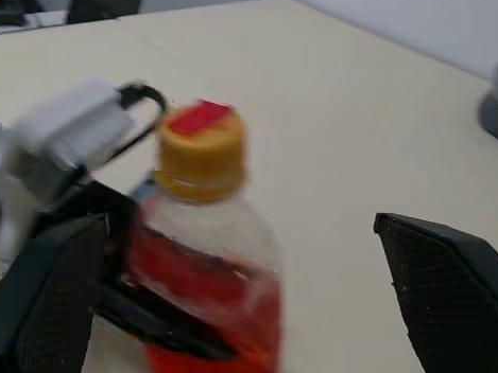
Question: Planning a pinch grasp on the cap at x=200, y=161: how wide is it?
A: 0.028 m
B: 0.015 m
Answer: A

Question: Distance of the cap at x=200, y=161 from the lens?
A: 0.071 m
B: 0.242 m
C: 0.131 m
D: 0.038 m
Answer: C

